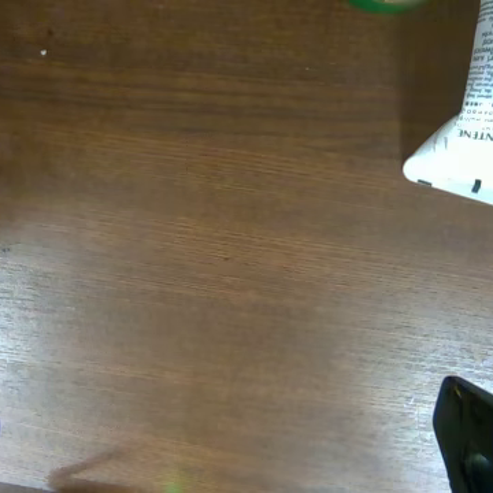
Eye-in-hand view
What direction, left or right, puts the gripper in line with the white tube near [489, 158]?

right

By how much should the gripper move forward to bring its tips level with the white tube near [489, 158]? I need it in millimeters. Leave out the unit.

131

